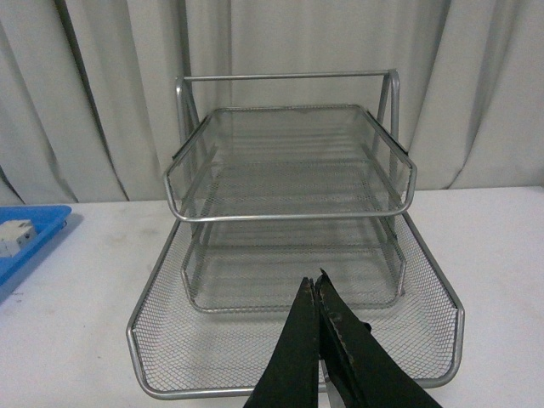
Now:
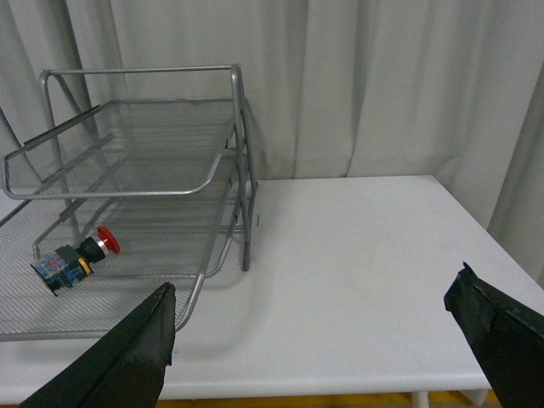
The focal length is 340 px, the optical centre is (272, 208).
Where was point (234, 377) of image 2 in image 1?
out of view
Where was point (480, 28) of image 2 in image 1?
[495, 35]
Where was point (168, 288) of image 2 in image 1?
on the gripper
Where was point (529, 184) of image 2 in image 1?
out of view
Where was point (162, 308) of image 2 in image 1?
on the gripper
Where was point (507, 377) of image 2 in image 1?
on the gripper
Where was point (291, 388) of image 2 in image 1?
out of view
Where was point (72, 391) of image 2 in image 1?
on the gripper
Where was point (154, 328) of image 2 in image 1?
on the gripper
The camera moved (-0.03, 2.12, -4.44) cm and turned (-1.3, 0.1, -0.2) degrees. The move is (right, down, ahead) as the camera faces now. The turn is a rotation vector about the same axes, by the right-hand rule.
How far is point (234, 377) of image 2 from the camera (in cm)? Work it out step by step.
Same point in image 1: out of view, so can't triangulate
Depth by eye ≈ 35.5 cm
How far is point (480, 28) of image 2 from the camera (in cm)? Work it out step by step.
Same point in image 1: (495, 35)
Lens distortion: small
Corrected for the turn = (495, 35) rotated by (1.3, -0.1, 0.2) degrees = (497, 26)
Parallax in x = 497 - 480 = 17 px
Pixels from centre = 497 - 272 = 225 px
Depth = (focal length · move right - pixels from centre · move ahead) / parallax = (340 · (-0.03) - 225 · (-4.44)) / 17 = (-10.2 - (-999)) / 17 = 988.8 / 17 = 58.2 cm
